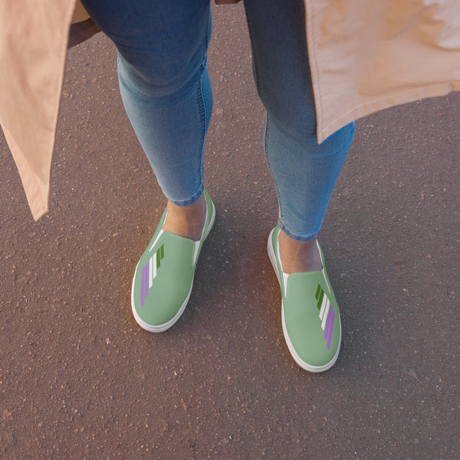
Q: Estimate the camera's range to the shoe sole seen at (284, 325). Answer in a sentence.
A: The shoe sole seen at (284, 325) has a depth from the camera of 1103 mm.
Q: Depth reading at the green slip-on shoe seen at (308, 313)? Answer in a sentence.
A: The scene depth at the green slip-on shoe seen at (308, 313) is 1084 mm.
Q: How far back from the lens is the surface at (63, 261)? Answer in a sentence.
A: The estimated depth of the surface at (63, 261) from the camera is 1188 mm.
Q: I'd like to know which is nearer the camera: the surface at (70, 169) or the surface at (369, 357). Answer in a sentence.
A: Between the surface at (70, 169) and the surface at (369, 357), the one closer to the camera is the surface at (369, 357).
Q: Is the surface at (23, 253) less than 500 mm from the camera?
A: No.
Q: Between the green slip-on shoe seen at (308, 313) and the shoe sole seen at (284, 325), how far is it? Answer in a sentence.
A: The direct distance between the shoe sole seen at (284, 325) and the green slip-on shoe seen at (308, 313) works out to 50 mm.
